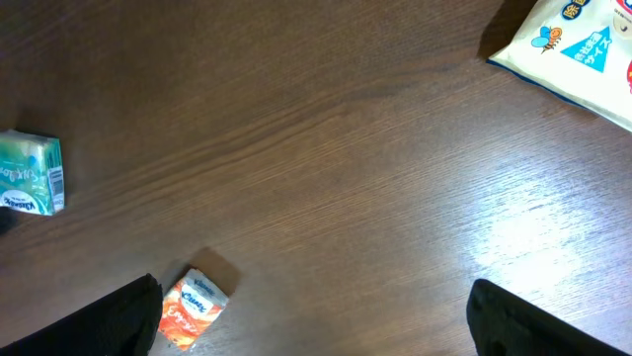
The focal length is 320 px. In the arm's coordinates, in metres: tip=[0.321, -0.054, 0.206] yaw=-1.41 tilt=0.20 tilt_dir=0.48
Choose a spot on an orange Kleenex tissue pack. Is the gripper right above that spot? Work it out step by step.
Orange Kleenex tissue pack: pixel (194, 302)
Going straight down, the gripper lands at: (329, 161)
Error right in the picture ≈ -0.139 m
Error up in the picture ≈ -0.150 m
Picture right, in the arm's axes = (cos(yaw), sin(yaw)) = (cos(-1.41), sin(-1.41)) = (0.160, -0.987)
Picture up, in the arm's axes = (-sin(yaw), cos(yaw)) = (0.987, 0.160)
Move = error right × picture right + error up × picture up = -0.139 × (0.160, -0.987) + (-0.150) × (0.987, 0.160) = (-0.170, 0.113) m
New position = tip + move = (0.321, -0.054) + (-0.170, 0.113) = (0.151, 0.059) m
Length of the move = √((-0.170)² + 0.113²) = 0.204 m
Lined up (within 0.02 m)? 0.204 ≥ 0.02, so no
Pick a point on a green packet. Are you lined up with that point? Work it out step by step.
Green packet: pixel (32, 173)
Going straight down, the gripper lands at: (329, 161)
Error right in the picture ≈ -0.278 m
Error up in the picture ≈ -0.013 m
Picture right, in the arm's axes = (cos(yaw), sin(yaw)) = (cos(-1.41), sin(-1.41)) = (0.160, -0.987)
Picture up, in the arm's axes = (-sin(yaw), cos(yaw)) = (0.987, 0.160)
Move = error right × picture right + error up × picture up = -0.278 × (0.160, -0.987) + (-0.013) × (0.987, 0.160) = (-0.057, 0.272) m
New position = tip + move = (0.321, -0.054) + (-0.057, 0.272) = (0.264, 0.218) m
Length of the move = √((-0.057)² + 0.272²) = 0.278 m
Lined up (within 0.02 m)? 0.278 ≥ 0.02, so no
